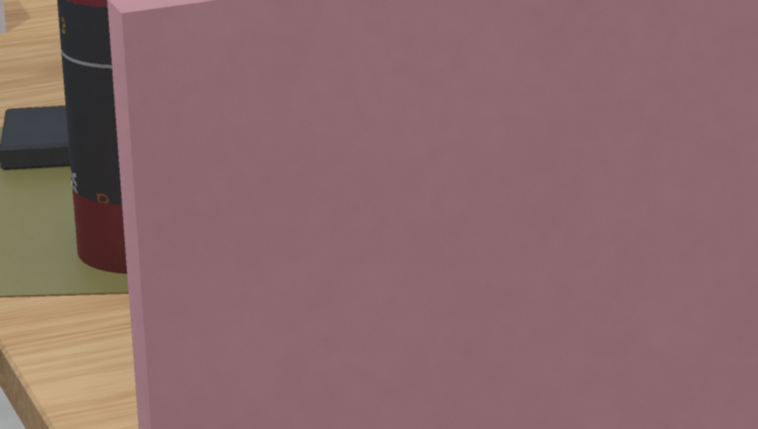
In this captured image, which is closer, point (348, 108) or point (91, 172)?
point (348, 108)

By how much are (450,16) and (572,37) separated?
5.3 cm

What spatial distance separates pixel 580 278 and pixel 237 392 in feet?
0.487

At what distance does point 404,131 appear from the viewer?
3.492 feet

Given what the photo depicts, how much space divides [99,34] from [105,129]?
5.2cm

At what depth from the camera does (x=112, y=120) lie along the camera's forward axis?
145.3cm

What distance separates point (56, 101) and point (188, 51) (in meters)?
0.749

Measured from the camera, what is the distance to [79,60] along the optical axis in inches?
57.08

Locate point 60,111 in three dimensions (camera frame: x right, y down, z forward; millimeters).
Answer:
(-195, -63, 1691)

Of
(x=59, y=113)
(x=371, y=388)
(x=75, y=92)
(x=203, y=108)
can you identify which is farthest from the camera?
(x=59, y=113)

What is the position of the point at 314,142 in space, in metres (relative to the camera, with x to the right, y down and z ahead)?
(-0.025, -0.027, 1.052)

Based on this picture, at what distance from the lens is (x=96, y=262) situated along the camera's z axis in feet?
4.892

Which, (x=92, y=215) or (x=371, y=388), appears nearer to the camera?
(x=371, y=388)

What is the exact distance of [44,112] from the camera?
1690 mm

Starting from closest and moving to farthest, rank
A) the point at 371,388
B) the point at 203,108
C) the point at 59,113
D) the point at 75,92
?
1. the point at 203,108
2. the point at 371,388
3. the point at 75,92
4. the point at 59,113

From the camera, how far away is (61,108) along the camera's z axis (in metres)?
1.695

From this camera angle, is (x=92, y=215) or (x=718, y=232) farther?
(x=92, y=215)

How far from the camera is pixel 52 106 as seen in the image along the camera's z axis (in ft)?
5.574

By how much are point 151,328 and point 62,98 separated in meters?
0.727

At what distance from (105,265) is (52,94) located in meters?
0.309

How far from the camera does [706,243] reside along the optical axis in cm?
113.1

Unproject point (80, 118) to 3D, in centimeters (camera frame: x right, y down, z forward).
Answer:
(-15.8, -5.1, 146.3)

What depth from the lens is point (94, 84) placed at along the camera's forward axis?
4.754ft
